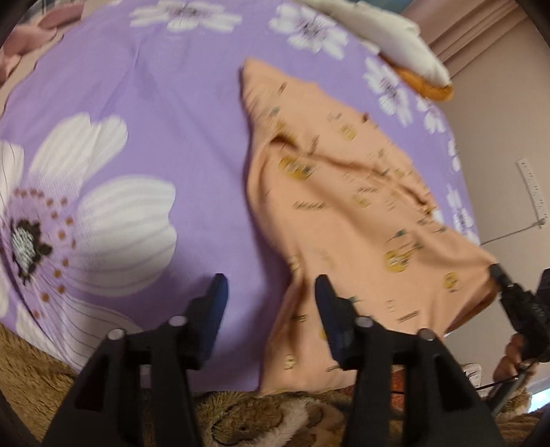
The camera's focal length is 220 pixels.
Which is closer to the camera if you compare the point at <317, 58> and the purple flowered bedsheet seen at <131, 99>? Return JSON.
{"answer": "purple flowered bedsheet seen at <131, 99>"}
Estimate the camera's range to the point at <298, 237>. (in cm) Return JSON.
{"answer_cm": 16.8}
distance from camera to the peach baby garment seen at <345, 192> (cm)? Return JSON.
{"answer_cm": 21.3}
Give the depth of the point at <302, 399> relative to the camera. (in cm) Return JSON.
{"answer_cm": 19.0}
